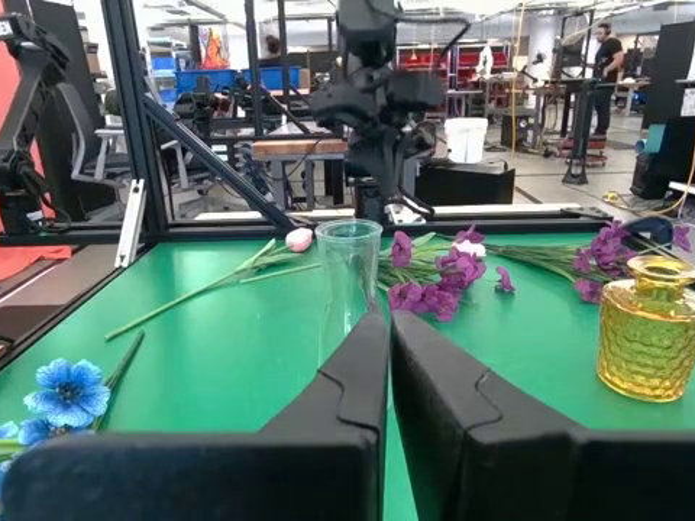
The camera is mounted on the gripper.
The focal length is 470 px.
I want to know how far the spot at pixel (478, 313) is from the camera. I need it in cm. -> Approx. 50.6 cm
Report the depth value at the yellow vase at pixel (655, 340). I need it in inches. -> Approx. 13.4 in
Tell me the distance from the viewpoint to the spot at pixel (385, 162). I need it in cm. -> Approx. 55.0 cm
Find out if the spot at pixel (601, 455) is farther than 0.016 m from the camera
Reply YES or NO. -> YES
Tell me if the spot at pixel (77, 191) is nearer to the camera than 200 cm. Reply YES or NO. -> NO
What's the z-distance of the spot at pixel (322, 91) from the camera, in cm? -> Approx. 52.0 cm
